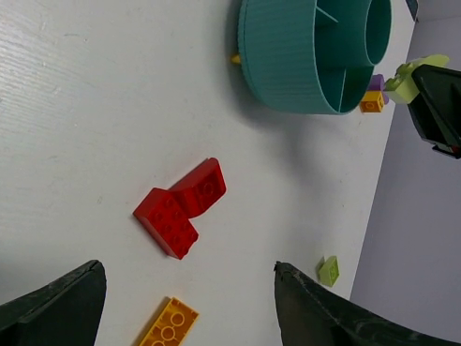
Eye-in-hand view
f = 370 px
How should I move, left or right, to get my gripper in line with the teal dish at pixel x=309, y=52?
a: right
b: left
a: right
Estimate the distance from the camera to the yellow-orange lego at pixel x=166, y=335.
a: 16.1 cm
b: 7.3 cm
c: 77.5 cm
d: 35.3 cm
d: 35.3 cm
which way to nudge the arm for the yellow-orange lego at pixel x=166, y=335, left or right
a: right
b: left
b: left
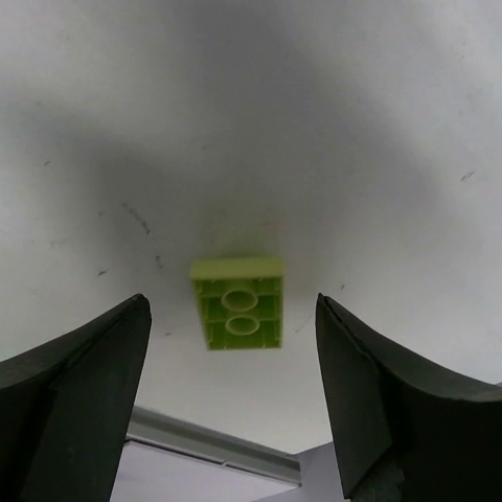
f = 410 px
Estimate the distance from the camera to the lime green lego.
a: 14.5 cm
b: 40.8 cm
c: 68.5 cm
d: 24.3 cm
a: 14.5 cm
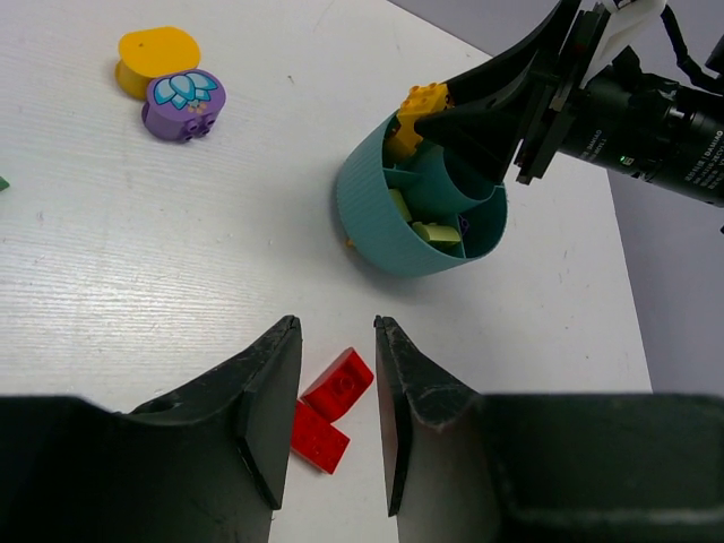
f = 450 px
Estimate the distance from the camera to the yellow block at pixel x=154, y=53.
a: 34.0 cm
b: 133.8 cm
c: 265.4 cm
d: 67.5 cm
a: 34.0 cm
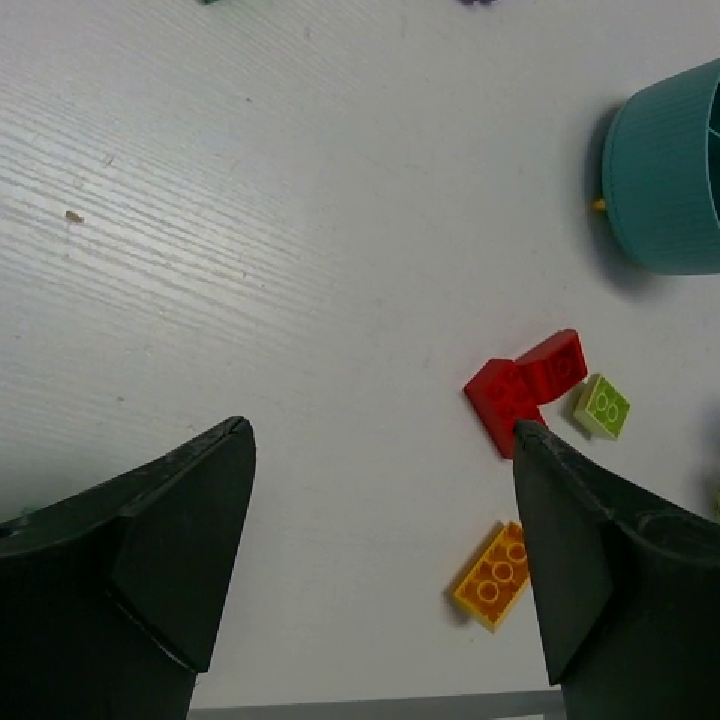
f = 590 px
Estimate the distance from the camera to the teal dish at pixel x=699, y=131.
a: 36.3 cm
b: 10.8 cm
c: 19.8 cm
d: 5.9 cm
a: 36.3 cm
